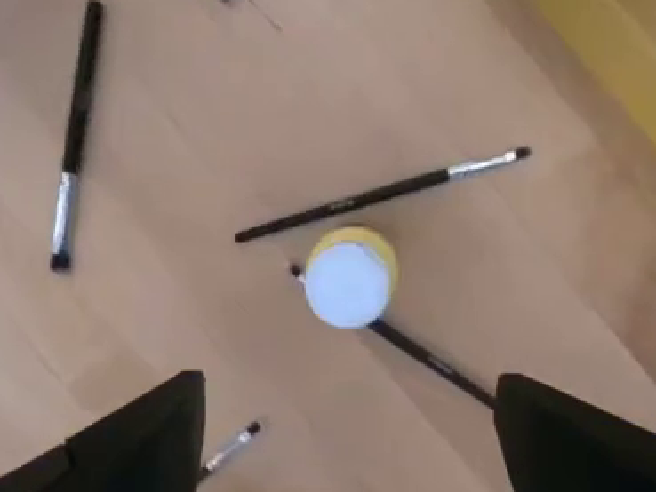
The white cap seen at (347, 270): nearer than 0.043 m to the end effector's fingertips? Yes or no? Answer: No
